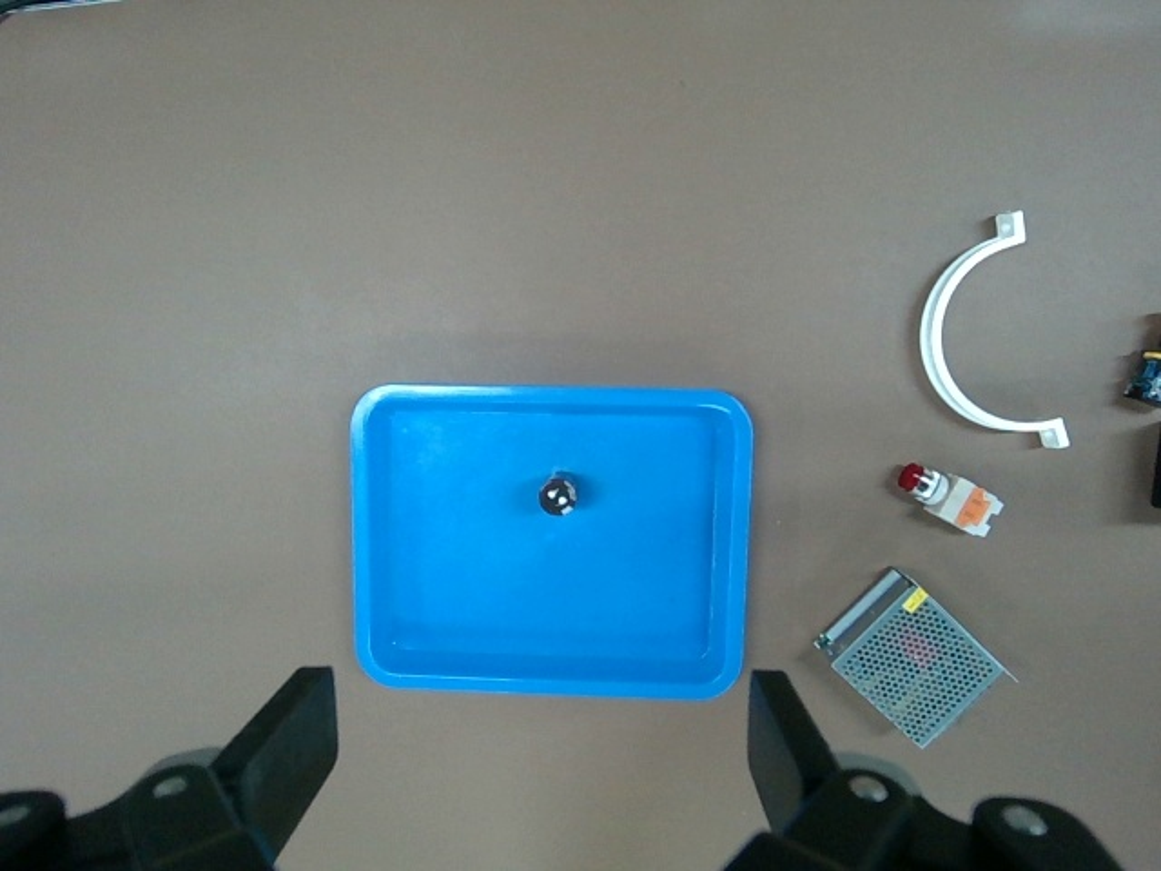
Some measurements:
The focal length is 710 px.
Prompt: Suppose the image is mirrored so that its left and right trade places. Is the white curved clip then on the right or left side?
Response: left

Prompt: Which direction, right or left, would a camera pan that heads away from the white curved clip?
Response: left

